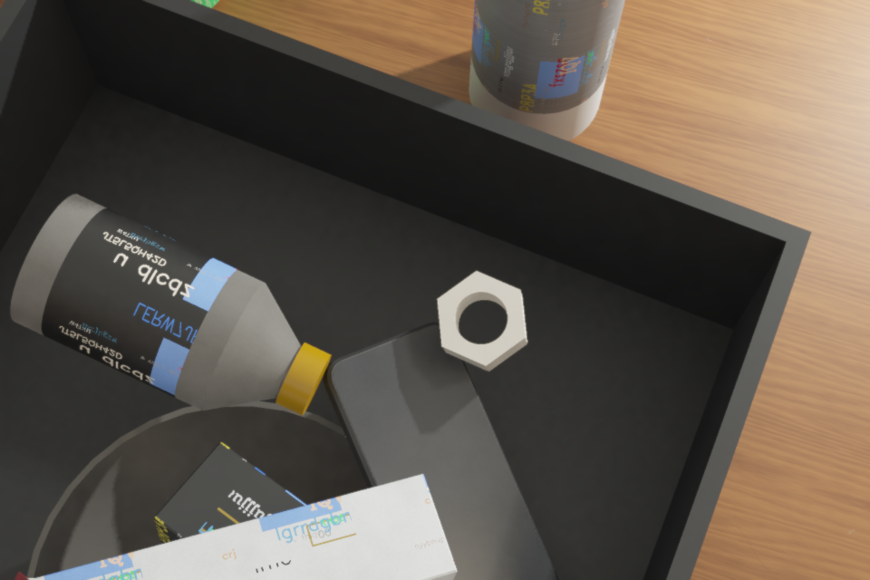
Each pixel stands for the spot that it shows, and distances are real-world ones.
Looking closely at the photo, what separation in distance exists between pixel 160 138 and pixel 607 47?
255 millimetres

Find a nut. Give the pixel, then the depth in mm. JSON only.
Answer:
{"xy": [473, 293], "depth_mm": 649}

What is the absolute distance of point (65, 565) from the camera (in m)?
0.666

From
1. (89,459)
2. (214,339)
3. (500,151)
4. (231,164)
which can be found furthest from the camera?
(231,164)

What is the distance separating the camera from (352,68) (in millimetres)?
675

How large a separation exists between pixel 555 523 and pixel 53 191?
32.9 cm

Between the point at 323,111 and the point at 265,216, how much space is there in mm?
84

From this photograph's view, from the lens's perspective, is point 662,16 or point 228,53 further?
point 662,16

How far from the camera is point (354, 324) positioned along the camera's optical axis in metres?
0.751

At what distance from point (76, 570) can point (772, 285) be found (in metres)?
0.325

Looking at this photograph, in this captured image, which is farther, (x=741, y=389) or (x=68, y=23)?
(x=68, y=23)

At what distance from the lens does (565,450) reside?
2.385 ft

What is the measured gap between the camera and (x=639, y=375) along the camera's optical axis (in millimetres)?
742

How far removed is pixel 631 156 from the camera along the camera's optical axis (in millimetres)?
794

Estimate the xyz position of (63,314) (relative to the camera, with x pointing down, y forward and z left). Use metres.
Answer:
(0.010, 0.602, 0.159)

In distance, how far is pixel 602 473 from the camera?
723 millimetres

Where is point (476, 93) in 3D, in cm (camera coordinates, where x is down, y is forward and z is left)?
(-10.9, 78.4, -2.3)

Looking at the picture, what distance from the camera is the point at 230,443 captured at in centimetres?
69.4
